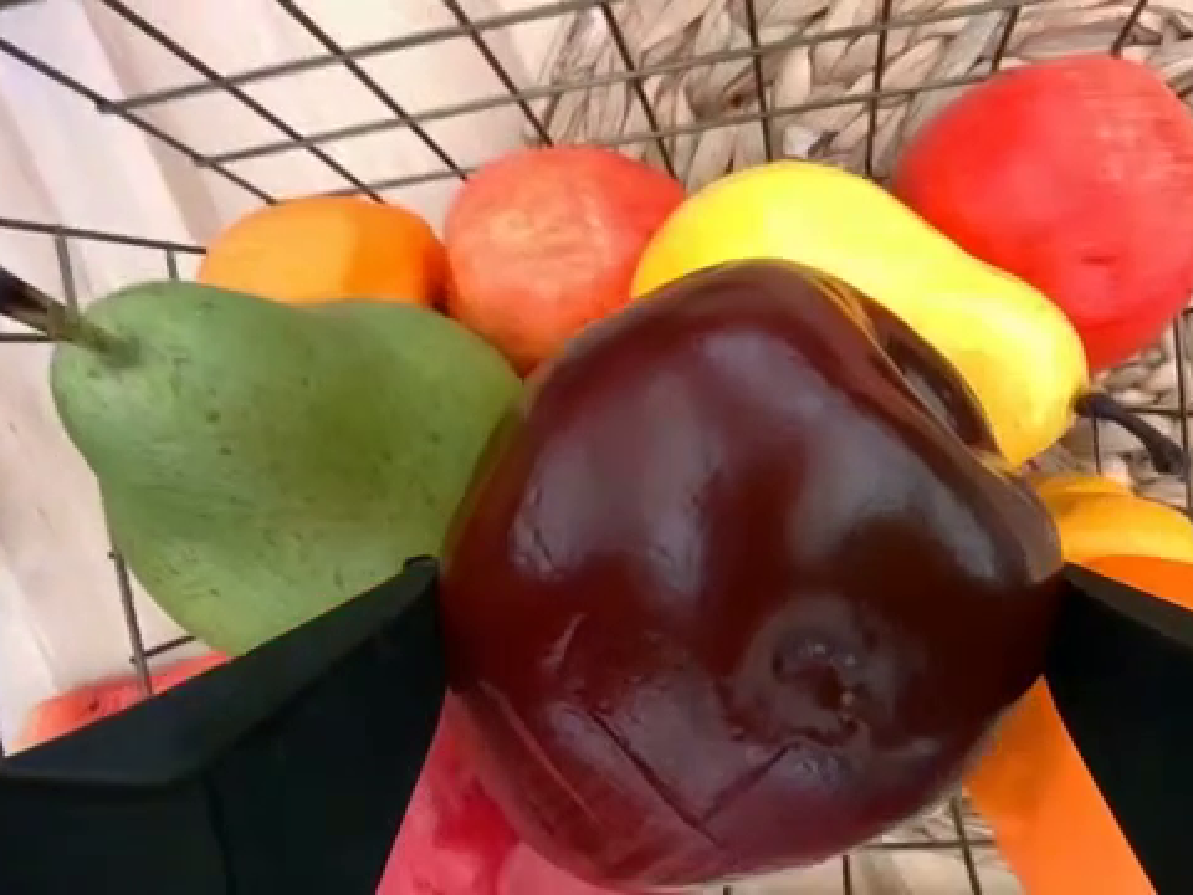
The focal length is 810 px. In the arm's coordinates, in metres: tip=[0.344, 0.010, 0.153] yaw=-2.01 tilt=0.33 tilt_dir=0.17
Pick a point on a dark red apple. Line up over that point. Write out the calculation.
Dark red apple: at (756, 573)
Going straight down, the gripper lands at: (758, 586)
Error right in the image ≈ 0.003 m
Error up in the image ≈ 0.009 m
Image right, in the arm's axes = (cos(yaw), sin(yaw)) = (cos(-2.01), sin(-2.01)) = (-0.425, -0.905)
Image up, in the arm's axes = (-sin(yaw), cos(yaw)) = (0.905, -0.425)
Move = error right × image right + error up × image up = 0.003 × (-0.425, -0.905) + 0.009 × (0.905, -0.425) = (0.007, -0.007) m
New position = tip + move = (0.344, 0.010) + (0.007, -0.007) = (0.351, 0.003) m
Length of the move = √(0.007² + (-0.007)²) = 0.010 m
Lined up before the move (within 0.02 m)? 0.010 < 0.02, so yes
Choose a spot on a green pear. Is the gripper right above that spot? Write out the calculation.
Green pear: at (262, 436)
Going straight down, the gripper lands at: (758, 586)
Error right in the image ≈ -0.070 m
Error up in the image ≈ 0.019 m
Image right, in the arm's axes = (cos(yaw), sin(yaw)) = (cos(-2.01), sin(-2.01)) = (-0.425, -0.905)
Image up, in the arm's axes = (-sin(yaw), cos(yaw)) = (0.905, -0.425)
Move = error right × image right + error up × image up = -0.070 × (-0.425, -0.905) + 0.019 × (0.905, -0.425) = (0.047, 0.055) m
New position = tip + move = (0.344, 0.010) + (0.047, 0.055) = (0.391, 0.065) m
Length of the move = √(0.047² + 0.055²) = 0.072 m
Lined up (within 0.02 m)? 0.072 ≥ 0.02, so no
